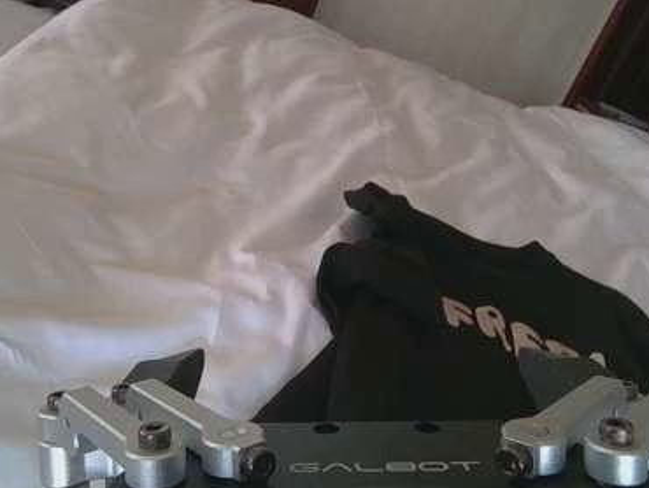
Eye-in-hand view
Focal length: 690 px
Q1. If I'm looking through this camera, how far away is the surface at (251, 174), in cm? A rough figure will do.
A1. 73cm

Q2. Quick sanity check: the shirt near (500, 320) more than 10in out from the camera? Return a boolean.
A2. true

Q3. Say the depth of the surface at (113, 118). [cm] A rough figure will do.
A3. 68cm

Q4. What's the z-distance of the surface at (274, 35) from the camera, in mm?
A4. 1313mm

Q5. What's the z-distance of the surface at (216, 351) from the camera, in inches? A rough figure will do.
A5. 18in

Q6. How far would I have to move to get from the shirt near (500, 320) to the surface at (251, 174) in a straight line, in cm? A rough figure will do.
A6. 29cm

